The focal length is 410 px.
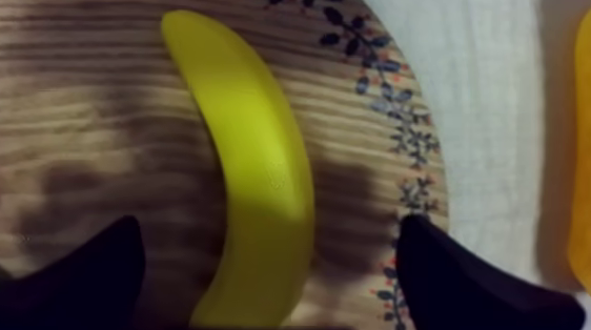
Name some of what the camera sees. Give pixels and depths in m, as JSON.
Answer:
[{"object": "banana", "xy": [250, 166], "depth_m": 0.131}, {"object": "wooden board", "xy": [79, 82], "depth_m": 0.145}]

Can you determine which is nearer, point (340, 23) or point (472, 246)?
point (340, 23)

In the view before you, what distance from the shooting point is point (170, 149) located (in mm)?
157

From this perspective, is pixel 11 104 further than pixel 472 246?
No

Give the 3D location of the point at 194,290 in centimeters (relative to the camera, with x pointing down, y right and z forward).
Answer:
(5.4, -4.3, 16.6)

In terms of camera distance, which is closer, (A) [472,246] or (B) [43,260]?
(B) [43,260]

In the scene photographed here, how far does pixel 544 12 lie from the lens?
0.187m

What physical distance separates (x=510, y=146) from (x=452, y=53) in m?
0.059

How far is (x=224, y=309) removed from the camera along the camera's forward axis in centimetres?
14.1

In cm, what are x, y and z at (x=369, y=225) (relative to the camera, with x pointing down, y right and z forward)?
(2.6, 3.1, 17.0)

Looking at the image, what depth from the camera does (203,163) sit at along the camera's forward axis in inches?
6.29

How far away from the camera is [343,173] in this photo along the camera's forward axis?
0.543ft

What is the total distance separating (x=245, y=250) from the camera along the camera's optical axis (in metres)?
0.137

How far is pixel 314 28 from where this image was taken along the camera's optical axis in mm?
153

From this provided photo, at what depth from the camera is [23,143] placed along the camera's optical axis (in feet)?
0.472

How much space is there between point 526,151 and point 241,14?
16.0 centimetres

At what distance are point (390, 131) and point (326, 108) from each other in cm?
2.8

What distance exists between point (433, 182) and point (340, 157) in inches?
1.72
